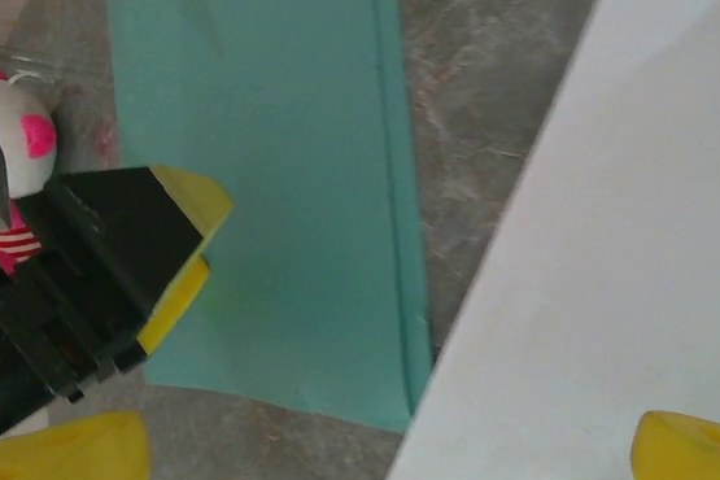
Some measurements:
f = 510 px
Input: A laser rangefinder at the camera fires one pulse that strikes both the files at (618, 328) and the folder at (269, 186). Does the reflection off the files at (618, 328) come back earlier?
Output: yes
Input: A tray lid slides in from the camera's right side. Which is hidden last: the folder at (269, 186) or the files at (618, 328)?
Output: the folder
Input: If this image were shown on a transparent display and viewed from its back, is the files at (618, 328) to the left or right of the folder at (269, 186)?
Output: left
